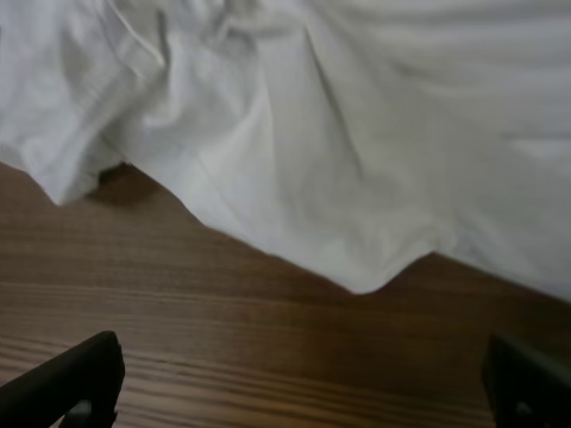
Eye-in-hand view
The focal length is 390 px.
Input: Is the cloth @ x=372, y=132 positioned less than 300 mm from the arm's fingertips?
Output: Yes
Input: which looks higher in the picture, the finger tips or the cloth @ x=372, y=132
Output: The cloth @ x=372, y=132
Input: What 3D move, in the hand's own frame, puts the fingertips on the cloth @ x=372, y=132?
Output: Right by 33 mm / up by 25 mm / forward by 117 mm
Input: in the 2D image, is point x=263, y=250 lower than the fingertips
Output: No
